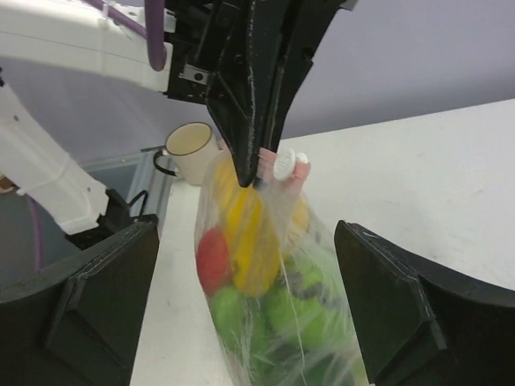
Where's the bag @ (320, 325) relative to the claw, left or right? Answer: right
